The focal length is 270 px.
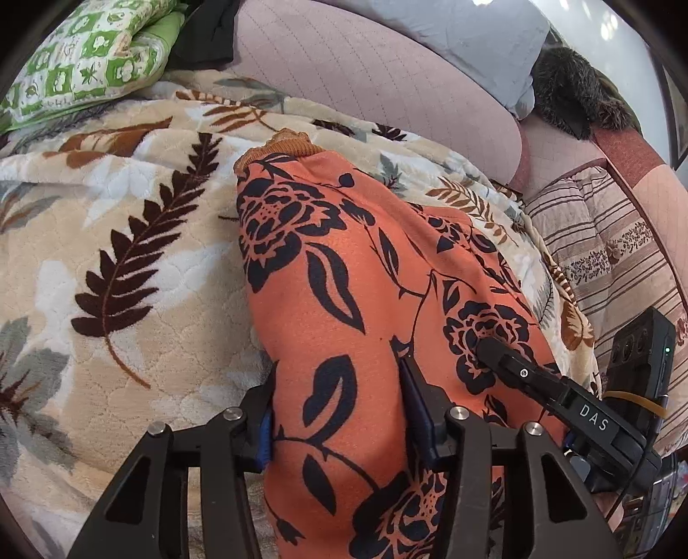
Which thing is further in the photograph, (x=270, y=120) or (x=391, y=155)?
(x=391, y=155)

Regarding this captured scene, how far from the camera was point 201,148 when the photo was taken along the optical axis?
0.663ft

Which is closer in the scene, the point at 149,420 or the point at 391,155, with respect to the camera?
the point at 149,420

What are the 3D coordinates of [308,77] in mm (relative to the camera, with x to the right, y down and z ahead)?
(-54, -339, 306)

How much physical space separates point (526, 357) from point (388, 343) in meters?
0.129

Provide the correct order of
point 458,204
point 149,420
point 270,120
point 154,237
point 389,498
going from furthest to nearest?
point 458,204 > point 270,120 > point 154,237 > point 149,420 > point 389,498

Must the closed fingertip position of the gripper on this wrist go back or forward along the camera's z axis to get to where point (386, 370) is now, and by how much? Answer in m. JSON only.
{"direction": "back", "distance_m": 0.036}

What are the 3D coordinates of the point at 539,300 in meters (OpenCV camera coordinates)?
(0.363, 0.011, 0.391)

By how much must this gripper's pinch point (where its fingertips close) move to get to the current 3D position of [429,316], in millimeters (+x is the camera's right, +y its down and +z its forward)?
(56, -21, 32)

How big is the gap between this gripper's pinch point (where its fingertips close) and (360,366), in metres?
0.041

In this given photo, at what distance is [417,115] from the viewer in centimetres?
38.7

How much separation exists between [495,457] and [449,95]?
561mm

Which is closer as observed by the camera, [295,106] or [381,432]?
[381,432]

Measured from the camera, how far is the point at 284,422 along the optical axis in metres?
0.081

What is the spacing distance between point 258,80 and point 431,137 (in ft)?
1.078

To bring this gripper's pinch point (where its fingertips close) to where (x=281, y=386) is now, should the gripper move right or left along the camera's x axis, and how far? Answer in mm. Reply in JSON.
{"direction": "left", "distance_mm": 22}

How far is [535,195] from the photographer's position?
547 mm

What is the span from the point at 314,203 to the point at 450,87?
1.584ft

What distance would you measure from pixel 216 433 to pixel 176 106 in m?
0.377

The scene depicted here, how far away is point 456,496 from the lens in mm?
45

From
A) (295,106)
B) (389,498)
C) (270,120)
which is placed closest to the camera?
(389,498)

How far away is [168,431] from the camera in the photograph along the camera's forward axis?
0.209ft

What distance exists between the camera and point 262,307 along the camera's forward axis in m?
0.113

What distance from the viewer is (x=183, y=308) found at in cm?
15.3

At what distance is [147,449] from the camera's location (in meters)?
0.054

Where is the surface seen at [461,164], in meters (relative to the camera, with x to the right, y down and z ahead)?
(0.244, -0.268, 0.460)
